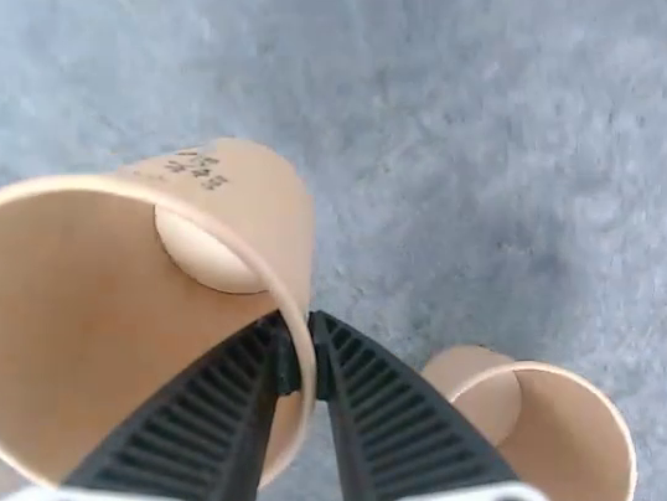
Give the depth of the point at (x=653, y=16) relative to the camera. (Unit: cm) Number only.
27.0
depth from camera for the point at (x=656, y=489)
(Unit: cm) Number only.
28.2
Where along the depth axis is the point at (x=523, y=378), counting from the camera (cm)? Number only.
27.2
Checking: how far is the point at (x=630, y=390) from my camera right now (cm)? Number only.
28.1
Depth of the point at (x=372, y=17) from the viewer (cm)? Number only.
27.6
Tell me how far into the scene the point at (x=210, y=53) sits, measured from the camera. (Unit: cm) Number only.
27.8
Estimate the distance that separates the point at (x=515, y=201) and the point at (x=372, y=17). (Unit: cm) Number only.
11.5
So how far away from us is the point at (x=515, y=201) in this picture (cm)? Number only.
27.8
